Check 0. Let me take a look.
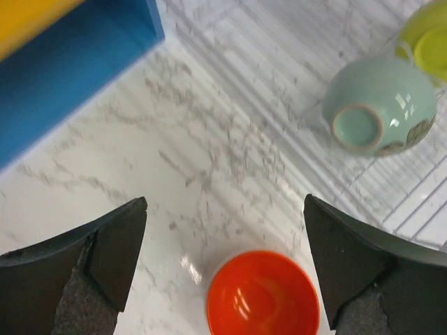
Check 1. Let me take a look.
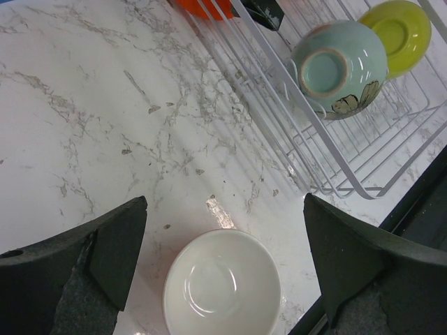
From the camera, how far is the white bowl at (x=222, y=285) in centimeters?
Maybe 30.4 cm.
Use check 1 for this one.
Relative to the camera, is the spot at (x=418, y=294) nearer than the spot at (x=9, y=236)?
yes
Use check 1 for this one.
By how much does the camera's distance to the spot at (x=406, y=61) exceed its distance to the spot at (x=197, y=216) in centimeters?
About 6.4 cm.
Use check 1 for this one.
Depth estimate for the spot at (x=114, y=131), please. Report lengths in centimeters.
About 30.3 cm from the camera.
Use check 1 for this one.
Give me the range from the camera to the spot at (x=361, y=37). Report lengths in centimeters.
Roughly 29.9 cm.
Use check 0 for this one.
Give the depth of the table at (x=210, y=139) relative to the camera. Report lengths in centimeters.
Roughly 37.5 cm from the viewpoint.
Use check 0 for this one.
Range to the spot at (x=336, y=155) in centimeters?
38.0 cm or so.
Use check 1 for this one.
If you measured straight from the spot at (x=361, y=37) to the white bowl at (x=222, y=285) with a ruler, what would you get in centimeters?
Around 31.6 cm.
